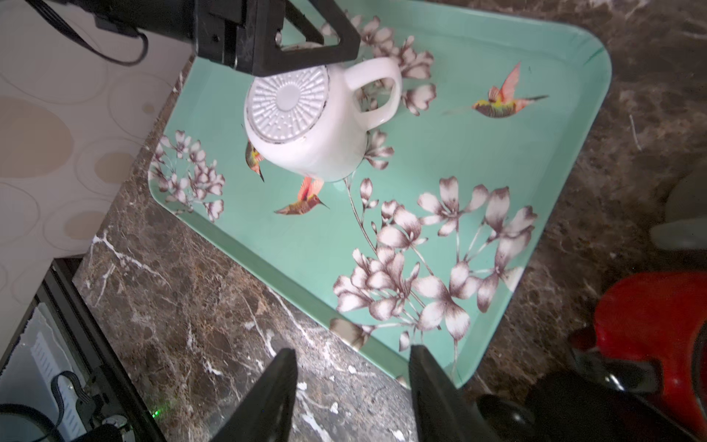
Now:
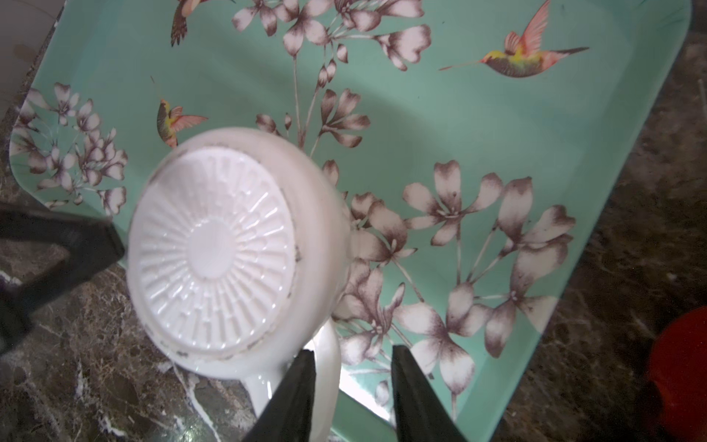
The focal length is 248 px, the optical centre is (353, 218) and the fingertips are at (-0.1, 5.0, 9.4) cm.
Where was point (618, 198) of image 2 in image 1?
[572, 200]
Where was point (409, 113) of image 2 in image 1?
[421, 145]
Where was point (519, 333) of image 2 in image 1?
[499, 293]
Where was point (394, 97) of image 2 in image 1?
[410, 134]
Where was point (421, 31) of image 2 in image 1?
[429, 88]
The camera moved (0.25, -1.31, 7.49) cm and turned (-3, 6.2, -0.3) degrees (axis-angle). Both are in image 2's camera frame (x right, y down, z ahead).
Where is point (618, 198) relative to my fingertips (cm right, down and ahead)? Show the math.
Same point in image 1: (572, 200)
Lens distortion: small
With the camera's turn undone = (572, 200) rotated by (3, -6.2, 0.3) degrees = (529, 190)
Parallax in x = 529 - 618 = -89 px
Pixels from centre = 529 - 353 = 176 px
Depth = (focal length * move right - pixels from centre * move ahead) / parallax = (248 * 0.25 - 176 * 7.49) / (-89) = (62 - 1318.24) / (-89) = -1256.24 / (-89) = 14.1 cm
Right of the camera = (x - centre x) * depth / focal length = (618 - 353) * 14.1 / 248 = 15.1 cm
Down from the camera = (y - centre y) * depth / focal length = (198 - 218) * 14.1 / 248 = -1.1 cm
Offset = (right, down, depth) - fingertips = (15.1, -1.1, 14.1) - (-0.1, 5.0, 9.4) = (15.2, -6.1, 4.7) cm
Between the fingers? no
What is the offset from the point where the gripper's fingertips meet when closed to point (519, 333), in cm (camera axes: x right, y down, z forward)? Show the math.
Same point in image 1: (499, 293)
Lens distortion: small
With the camera's turn undone = (499, 293) rotated by (3, -6.2, 0.3) degrees = (463, 276)
Parallax in y = 276 - 333 = -57 px
Pixels from centre = 276 - 218 = 58 px
Depth = (focal length * move down - pixels from centre * move ahead) / parallax = (248 * (-1.31) - 58 * 7.49) / (-57) = (-324.88 - 434.42) / (-57) = -759.3 / (-57) = 13.3 cm
Right of the camera ≈ 8.9 cm
Down from the camera ≈ 5.8 cm
Offset = (right, down, depth) - fingertips = (8.9, 5.8, 13.3) - (-0.1, 5.0, 9.4) = (9.0, 0.8, 3.9) cm
Between the fingers? no
